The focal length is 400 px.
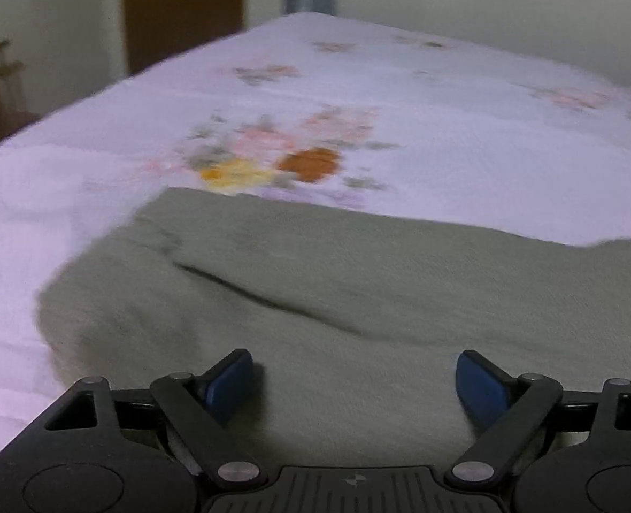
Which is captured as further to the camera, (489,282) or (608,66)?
(608,66)

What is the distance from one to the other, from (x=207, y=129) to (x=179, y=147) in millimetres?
48

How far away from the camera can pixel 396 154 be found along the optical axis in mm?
367

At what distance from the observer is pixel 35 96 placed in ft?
4.93

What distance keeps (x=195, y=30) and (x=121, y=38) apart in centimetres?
54.6

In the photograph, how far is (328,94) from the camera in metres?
0.50

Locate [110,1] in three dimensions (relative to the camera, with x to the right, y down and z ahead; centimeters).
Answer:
(-119.1, -140.8, 169.1)

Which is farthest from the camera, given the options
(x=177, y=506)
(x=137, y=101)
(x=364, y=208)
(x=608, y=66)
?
(x=608, y=66)

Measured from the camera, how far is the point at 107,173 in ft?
1.11

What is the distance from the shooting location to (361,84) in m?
0.55

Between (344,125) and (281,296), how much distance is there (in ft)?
0.96

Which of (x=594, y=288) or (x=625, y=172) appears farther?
(x=625, y=172)

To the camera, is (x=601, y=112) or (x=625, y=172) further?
(x=601, y=112)

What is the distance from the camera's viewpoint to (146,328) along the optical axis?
15.8cm

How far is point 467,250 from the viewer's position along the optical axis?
22.3 cm

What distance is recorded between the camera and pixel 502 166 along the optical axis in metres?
0.35

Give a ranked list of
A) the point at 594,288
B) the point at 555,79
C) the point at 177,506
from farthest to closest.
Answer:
the point at 555,79
the point at 594,288
the point at 177,506

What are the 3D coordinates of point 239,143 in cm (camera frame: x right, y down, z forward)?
(-7.8, -11.3, 38.7)

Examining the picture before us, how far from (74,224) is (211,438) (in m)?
0.27

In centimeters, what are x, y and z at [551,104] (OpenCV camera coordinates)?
(37.5, -25.0, 53.2)

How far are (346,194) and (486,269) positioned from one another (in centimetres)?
13.7

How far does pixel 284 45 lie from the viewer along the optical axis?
751mm

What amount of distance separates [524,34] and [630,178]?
1.30 meters
